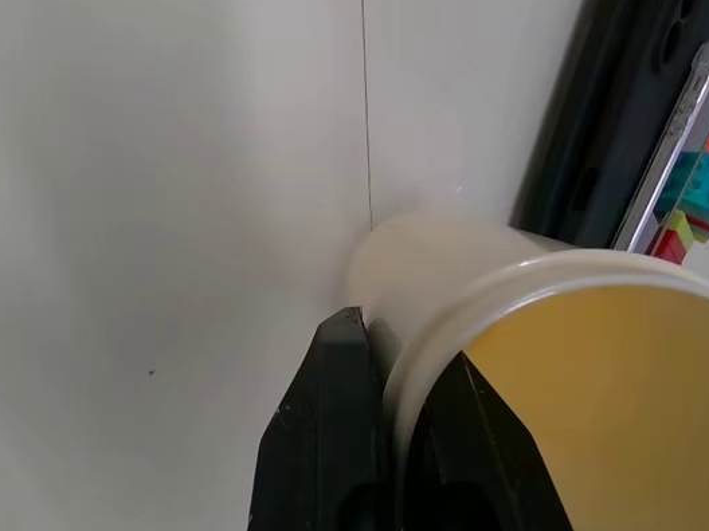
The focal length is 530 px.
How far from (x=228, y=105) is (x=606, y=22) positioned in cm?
16.2

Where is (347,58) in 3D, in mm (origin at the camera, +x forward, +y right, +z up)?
(178, -3, 70)

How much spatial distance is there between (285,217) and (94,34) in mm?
78

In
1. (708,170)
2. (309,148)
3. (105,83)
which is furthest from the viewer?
(708,170)

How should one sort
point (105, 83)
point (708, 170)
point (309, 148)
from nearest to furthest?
point (105, 83)
point (309, 148)
point (708, 170)

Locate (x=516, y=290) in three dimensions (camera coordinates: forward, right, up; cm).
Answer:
(7.1, 2.1, -0.3)

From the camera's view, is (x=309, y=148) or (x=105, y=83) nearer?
(x=105, y=83)

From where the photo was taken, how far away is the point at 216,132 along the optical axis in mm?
155

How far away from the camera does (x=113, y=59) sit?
13.0 cm

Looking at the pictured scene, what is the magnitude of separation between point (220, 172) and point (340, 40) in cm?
6.0

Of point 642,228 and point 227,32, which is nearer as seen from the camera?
point 227,32

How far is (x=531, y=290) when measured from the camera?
7.0 cm

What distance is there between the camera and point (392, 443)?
0.214 feet

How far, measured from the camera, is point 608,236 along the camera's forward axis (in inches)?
9.85

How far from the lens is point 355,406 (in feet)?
0.203

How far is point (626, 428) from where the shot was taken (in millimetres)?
107

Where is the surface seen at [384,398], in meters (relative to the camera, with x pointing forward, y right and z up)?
(0.067, 0.004, -0.017)

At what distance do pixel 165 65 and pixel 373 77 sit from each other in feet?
0.247

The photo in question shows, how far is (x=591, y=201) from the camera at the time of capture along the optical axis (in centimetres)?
23.2

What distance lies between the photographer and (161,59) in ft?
0.453

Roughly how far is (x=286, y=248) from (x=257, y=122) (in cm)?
4.4

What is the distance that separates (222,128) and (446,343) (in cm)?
11.3

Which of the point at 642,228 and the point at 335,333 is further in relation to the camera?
the point at 642,228
